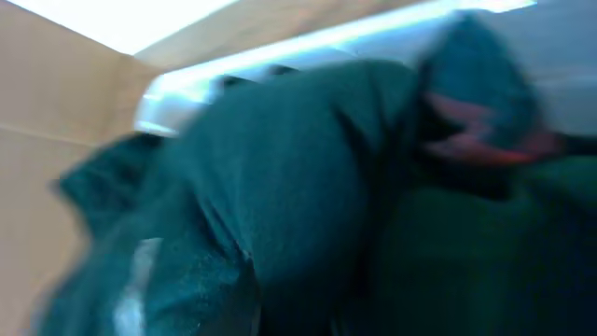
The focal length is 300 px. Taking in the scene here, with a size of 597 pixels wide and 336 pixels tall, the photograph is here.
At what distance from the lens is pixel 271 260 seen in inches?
3.15

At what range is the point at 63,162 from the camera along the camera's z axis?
0.591 m

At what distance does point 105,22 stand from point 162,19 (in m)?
0.129

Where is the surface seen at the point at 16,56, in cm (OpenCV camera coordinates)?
(-49.7, -19.6, 53.4)

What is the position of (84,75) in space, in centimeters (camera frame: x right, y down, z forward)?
(-43.1, -18.7, 61.1)

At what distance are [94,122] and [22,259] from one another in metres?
0.286

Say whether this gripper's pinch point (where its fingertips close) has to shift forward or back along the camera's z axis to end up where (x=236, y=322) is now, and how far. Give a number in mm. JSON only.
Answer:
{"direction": "back", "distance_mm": 39}

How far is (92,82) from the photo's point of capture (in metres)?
0.622

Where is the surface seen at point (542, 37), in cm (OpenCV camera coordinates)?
(14.7, -7.7, 17.8)

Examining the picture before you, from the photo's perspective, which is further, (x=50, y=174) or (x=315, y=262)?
(x=50, y=174)

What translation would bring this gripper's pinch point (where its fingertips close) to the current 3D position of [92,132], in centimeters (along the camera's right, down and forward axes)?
(-42.3, -10.7, 53.0)

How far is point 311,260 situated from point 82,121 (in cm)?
70.1

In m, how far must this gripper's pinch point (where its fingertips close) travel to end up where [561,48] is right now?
0.200

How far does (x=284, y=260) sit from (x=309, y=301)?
0.012 m

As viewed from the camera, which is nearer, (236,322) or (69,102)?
(236,322)

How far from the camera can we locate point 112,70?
2.083 ft

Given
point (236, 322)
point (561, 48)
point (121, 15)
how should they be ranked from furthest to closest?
point (121, 15) → point (561, 48) → point (236, 322)

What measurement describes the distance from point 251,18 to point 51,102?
46.8 centimetres

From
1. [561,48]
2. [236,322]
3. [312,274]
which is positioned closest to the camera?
[236,322]

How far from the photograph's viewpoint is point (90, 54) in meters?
0.618

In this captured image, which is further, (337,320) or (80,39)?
(80,39)

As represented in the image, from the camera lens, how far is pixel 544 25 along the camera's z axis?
0.588 ft

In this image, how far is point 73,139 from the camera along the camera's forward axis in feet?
1.972

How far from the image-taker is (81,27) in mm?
577

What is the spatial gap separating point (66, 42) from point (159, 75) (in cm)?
26.7

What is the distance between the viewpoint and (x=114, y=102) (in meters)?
0.592

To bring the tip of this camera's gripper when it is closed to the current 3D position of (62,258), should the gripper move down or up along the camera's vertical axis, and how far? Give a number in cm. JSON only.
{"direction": "down", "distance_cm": 14.5}
